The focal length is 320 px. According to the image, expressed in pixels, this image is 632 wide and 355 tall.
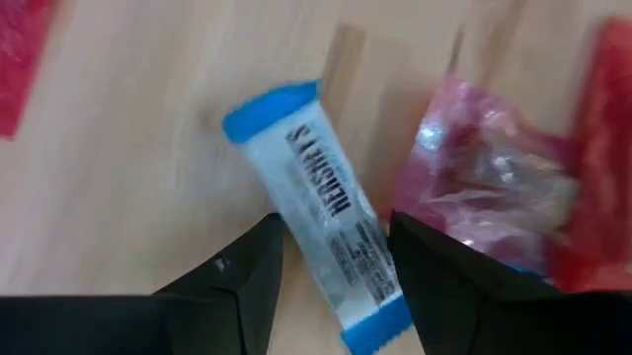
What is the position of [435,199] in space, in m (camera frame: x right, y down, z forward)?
(0.040, 0.008, 0.107)

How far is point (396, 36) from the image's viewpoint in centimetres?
11.6

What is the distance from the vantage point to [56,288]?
10.6 cm

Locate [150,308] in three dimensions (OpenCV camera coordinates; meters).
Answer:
(-0.018, 0.014, 0.035)

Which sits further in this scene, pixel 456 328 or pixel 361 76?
pixel 361 76

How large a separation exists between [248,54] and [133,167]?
0.055 m

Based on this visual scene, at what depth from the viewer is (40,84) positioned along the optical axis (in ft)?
0.348

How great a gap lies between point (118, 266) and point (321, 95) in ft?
0.298

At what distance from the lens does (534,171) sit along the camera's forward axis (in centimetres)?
11.3

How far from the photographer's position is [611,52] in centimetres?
11.6

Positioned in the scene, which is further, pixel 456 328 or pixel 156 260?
pixel 156 260

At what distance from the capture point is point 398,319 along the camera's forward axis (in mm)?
105

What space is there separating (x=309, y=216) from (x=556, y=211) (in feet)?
0.276

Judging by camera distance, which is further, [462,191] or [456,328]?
[462,191]

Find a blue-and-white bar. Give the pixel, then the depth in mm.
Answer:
[321,213], 100 mm

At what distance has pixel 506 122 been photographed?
0.115 m

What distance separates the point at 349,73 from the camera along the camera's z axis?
114 millimetres

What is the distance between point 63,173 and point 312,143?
0.084m
